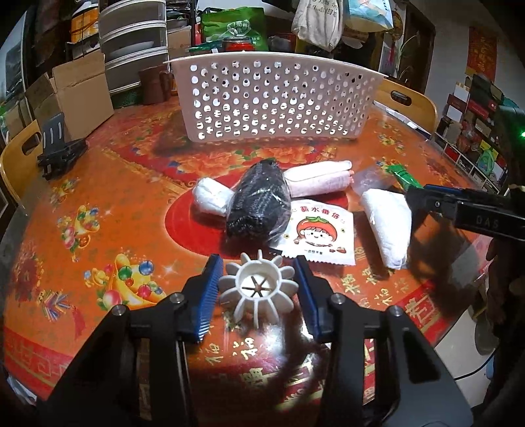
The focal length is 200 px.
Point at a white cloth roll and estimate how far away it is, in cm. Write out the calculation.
Position in the image: (211, 198)
Opposite edges: (205, 213), (217, 181)
Size in pixels = √((217 - 205)² + (213 - 181)²) = 34 px
True size ≈ 2.8 cm
Distance from the camera = focal length × true size / size in pixels = 200 × 2.8 / 34 = 16.5 cm
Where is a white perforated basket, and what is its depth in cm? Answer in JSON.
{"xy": [272, 98], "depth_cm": 21.4}
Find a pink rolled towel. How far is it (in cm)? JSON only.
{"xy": [318, 180], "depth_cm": 17.6}
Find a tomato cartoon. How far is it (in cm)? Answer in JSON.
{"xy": [321, 235], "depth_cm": 15.0}
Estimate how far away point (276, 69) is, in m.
0.185
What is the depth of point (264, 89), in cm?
20.3
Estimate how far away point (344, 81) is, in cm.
20.3
